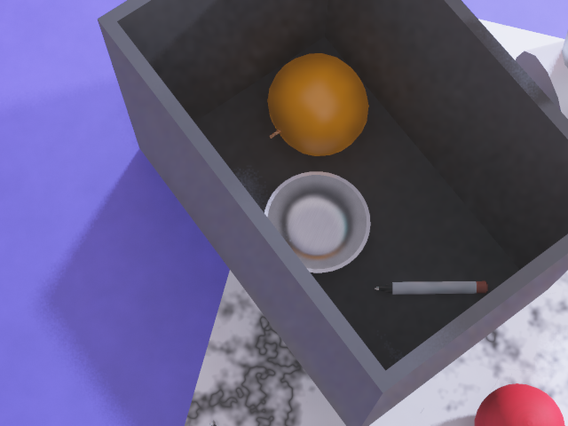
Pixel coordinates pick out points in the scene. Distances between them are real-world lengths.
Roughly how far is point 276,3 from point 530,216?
25.2 centimetres

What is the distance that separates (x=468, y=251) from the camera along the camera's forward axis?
33.15 inches

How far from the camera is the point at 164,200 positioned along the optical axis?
2.813 ft

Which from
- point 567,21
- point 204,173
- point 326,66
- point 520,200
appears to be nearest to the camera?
point 204,173

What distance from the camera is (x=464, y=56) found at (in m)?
0.693

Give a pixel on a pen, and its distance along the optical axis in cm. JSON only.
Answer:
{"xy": [435, 287], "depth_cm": 82.2}

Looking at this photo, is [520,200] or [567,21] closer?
[520,200]

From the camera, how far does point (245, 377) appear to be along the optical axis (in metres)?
0.810

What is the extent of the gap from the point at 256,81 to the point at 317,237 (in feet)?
0.498

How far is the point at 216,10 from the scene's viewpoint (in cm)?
73.7

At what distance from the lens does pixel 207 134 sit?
87.3 cm

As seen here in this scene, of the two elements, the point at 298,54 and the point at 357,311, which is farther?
the point at 298,54

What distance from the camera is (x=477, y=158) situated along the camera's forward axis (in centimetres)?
77.7

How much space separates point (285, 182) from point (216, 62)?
11.2 centimetres

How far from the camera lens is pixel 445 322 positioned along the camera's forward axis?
823mm

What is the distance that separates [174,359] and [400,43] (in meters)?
0.304

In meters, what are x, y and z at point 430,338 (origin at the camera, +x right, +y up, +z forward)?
(0.086, -0.073, 0.598)

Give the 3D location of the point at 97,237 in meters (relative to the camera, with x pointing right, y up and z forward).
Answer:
(-0.154, -0.020, 0.846)
